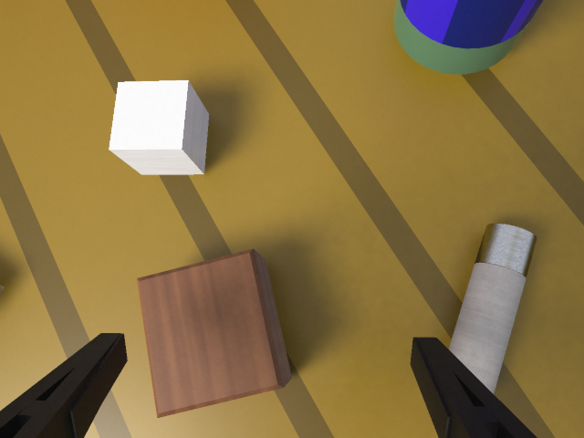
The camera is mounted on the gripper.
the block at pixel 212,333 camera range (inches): 4.7
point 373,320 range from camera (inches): 5.4
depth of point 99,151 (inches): 6.3
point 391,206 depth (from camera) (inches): 5.7
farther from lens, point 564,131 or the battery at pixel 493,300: point 564,131
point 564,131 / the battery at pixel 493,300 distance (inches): 2.6
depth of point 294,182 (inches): 5.9
